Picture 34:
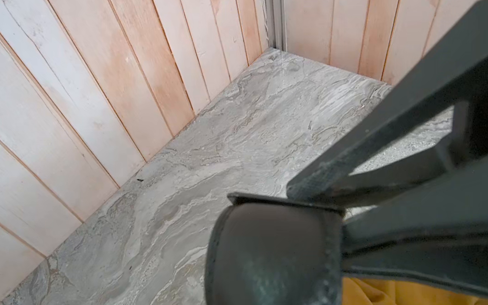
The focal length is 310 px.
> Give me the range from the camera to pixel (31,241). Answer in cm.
45.4
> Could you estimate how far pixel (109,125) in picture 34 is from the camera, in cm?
49.4
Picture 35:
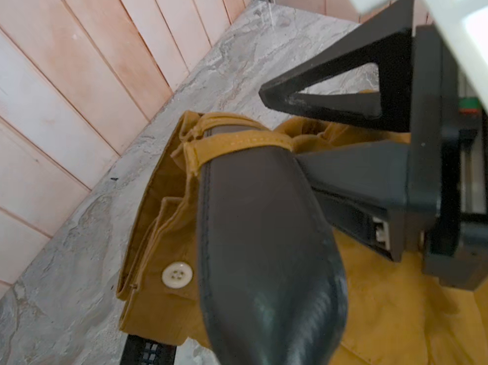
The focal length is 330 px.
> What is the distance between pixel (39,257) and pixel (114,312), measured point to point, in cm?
14.2
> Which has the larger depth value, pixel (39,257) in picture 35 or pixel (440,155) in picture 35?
pixel (39,257) in picture 35
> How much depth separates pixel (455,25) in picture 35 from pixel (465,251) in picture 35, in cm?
3.0
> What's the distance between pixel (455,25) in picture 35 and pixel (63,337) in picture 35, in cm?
48.2
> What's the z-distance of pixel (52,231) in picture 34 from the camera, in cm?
47.6
